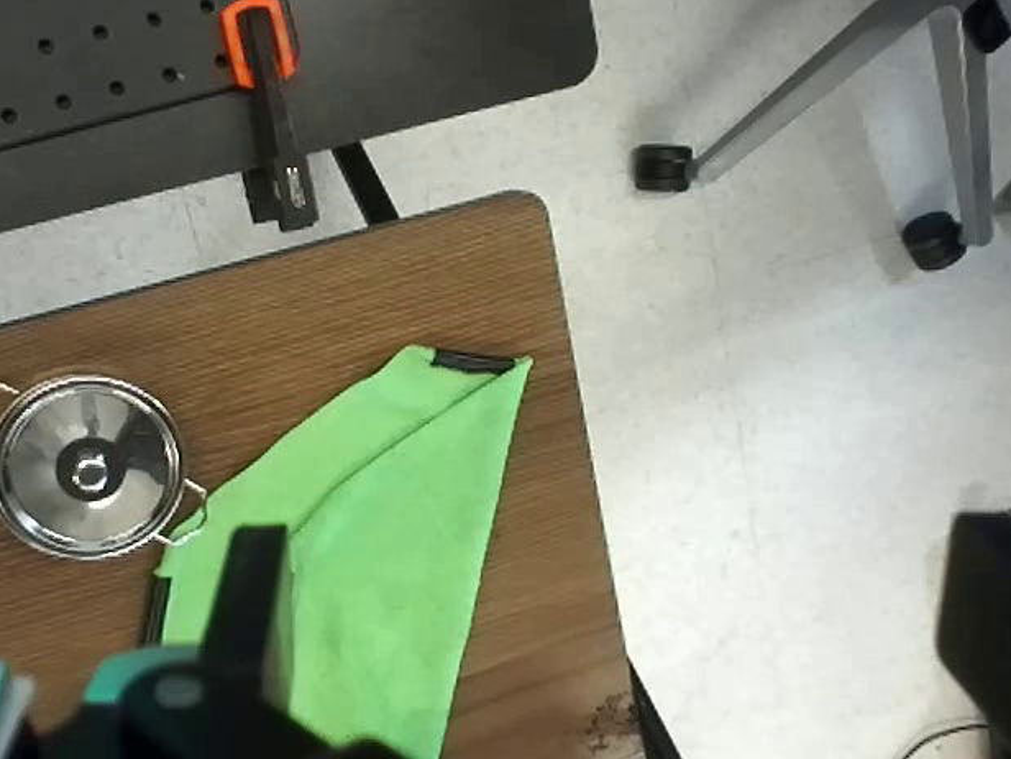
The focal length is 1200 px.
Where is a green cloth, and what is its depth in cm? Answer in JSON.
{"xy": [378, 477], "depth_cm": 69.0}
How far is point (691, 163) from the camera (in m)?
1.350
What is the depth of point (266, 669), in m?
0.124
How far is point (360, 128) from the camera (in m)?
0.610
